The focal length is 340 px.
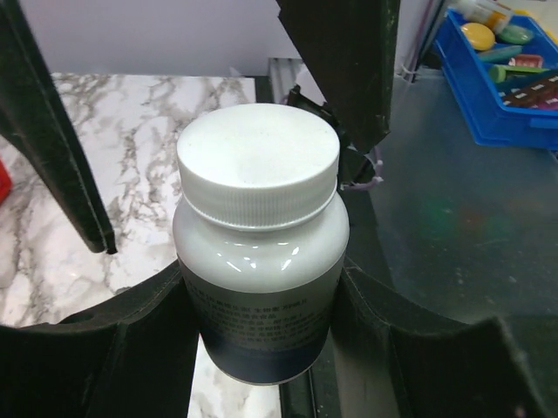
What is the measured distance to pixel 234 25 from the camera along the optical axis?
0.636m

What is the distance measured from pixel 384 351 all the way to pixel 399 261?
1.386 feet

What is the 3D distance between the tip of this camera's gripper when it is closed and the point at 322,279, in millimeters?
65

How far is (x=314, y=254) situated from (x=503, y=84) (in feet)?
2.431

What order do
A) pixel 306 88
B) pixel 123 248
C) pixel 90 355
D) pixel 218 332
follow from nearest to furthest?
1. pixel 90 355
2. pixel 218 332
3. pixel 306 88
4. pixel 123 248

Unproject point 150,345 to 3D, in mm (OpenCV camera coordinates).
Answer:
(-32, 33, 83)

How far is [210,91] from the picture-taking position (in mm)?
638

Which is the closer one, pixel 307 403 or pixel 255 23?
pixel 307 403

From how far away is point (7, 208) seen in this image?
0.450 meters

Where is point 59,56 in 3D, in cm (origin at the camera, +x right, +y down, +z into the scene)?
(-42.3, -30.0, 64.4)

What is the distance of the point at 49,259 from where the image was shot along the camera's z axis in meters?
0.415

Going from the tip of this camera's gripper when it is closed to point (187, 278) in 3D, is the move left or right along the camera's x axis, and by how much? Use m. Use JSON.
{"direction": "left", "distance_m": 0.020}

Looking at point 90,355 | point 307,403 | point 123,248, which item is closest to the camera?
point 90,355

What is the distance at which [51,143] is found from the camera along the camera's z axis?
6.5cm

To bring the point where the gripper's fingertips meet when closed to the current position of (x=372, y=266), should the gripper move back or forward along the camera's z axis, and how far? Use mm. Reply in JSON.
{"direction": "forward", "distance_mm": 301}

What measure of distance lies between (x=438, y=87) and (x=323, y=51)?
70.9cm

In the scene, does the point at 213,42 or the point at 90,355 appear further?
the point at 213,42

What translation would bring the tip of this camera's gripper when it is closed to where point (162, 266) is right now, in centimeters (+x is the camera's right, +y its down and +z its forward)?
(-14.2, 4.8, 27.5)

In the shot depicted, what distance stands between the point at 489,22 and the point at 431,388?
931 mm

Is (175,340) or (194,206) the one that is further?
(175,340)

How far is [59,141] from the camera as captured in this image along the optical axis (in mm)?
66

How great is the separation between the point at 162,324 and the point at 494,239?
0.537 m

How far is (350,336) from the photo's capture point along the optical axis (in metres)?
0.098

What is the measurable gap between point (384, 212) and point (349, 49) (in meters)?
0.425

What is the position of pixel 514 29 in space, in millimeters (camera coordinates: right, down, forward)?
(512, -404, 741)

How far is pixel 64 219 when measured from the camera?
450mm

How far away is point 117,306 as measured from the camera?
0.085 m
